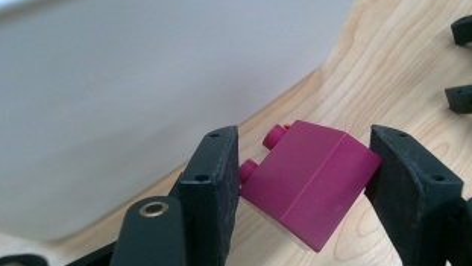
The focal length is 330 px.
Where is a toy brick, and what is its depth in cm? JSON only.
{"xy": [307, 180], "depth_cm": 9.0}
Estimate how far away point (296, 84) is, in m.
0.25
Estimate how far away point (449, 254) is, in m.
0.07
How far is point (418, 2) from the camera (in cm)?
32.7
